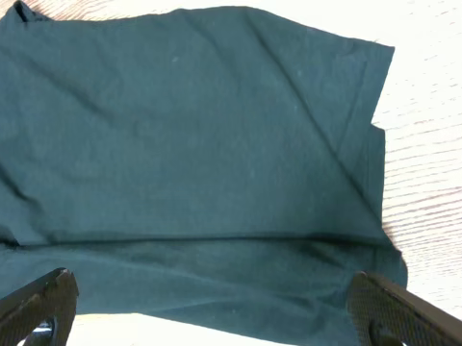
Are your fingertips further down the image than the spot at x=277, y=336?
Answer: no
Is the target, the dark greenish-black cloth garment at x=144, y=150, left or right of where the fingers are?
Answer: left
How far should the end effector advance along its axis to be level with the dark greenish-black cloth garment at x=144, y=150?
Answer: roughly 239 millimeters
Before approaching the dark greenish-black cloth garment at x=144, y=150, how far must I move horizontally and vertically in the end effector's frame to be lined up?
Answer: 73 millimeters left / 46 millimeters down
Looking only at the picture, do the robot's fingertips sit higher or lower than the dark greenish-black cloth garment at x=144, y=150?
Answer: lower
